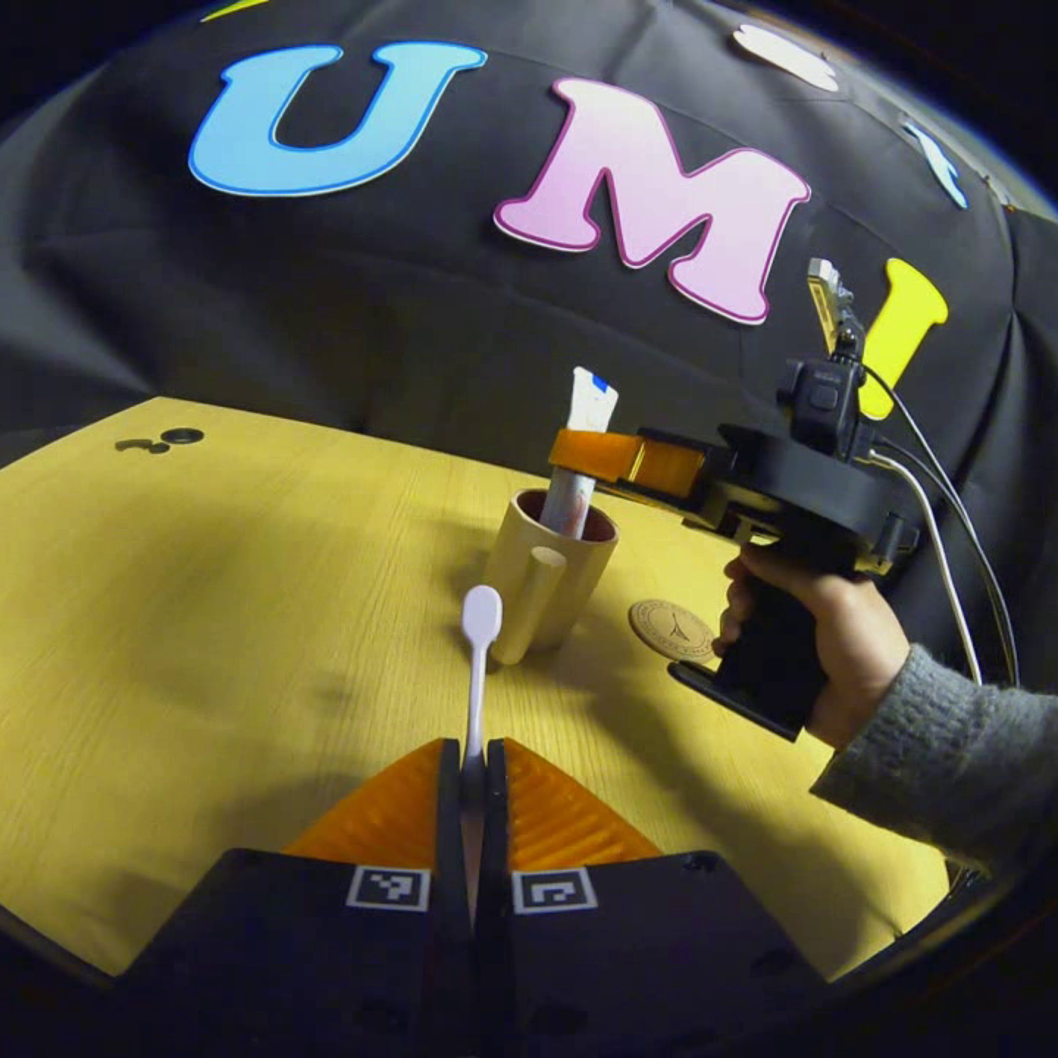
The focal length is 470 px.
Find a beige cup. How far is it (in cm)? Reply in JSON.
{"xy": [542, 575], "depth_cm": 25.5}
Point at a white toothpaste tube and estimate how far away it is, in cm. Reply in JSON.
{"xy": [562, 512], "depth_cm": 28.1}
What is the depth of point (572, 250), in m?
0.403
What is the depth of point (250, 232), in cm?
36.8
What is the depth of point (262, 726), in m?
0.201
